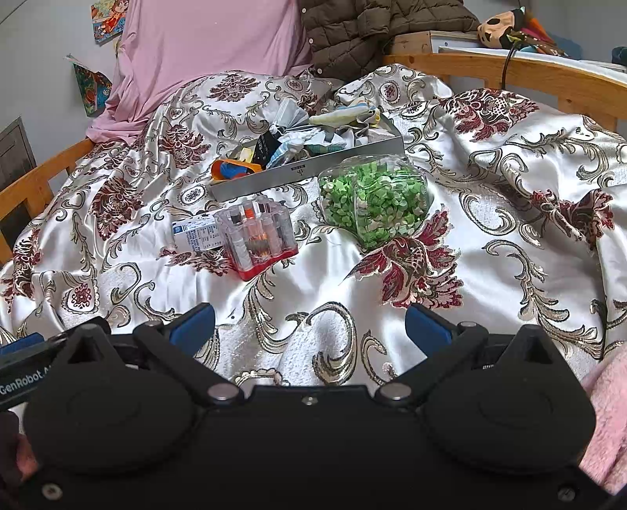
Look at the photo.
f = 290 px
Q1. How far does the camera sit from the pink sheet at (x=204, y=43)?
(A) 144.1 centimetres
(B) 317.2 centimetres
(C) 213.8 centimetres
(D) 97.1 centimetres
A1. D

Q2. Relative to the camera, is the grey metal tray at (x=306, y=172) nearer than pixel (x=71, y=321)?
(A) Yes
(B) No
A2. B

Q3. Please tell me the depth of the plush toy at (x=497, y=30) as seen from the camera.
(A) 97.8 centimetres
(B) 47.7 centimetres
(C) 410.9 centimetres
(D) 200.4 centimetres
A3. B

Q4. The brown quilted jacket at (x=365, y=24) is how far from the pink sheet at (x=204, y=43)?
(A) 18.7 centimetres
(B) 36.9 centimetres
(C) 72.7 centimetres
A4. C

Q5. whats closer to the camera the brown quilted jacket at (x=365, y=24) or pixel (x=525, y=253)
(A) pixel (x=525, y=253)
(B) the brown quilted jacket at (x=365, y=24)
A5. A

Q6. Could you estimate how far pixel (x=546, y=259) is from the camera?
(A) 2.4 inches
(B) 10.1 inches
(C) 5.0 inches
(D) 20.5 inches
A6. B

